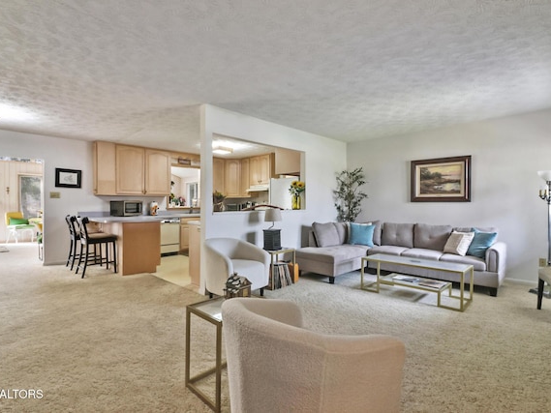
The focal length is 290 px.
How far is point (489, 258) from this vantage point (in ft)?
12.2

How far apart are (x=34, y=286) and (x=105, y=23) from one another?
3.77 metres

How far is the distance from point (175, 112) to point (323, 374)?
156 inches

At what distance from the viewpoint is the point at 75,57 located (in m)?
2.44

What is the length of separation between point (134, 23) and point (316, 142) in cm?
391

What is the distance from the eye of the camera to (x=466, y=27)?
216 centimetres

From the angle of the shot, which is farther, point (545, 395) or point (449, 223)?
point (449, 223)

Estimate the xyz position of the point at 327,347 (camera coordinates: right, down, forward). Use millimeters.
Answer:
(153, 418, 857)

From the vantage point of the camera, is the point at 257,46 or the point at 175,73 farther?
the point at 175,73

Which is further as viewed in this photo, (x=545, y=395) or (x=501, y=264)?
(x=501, y=264)

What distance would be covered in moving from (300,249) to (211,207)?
1732 millimetres

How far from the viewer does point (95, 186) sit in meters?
5.79

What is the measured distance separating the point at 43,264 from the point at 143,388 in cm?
495

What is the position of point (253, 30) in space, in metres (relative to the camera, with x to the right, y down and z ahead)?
(-0.17, -1.30, 2.13)

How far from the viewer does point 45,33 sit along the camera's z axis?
2.07 metres

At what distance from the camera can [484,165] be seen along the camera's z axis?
4.65 metres

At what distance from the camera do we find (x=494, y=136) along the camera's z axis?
4.56 metres

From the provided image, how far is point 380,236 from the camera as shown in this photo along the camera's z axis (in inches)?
208

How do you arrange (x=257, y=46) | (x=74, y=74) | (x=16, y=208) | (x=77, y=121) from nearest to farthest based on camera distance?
1. (x=257, y=46)
2. (x=74, y=74)
3. (x=77, y=121)
4. (x=16, y=208)

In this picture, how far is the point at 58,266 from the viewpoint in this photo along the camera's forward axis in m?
5.22

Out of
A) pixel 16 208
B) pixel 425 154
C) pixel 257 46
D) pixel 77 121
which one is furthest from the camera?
pixel 16 208

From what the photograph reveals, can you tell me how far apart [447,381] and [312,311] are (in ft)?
4.57

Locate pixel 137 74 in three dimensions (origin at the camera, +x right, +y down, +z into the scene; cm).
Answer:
(-138, -131, 282)
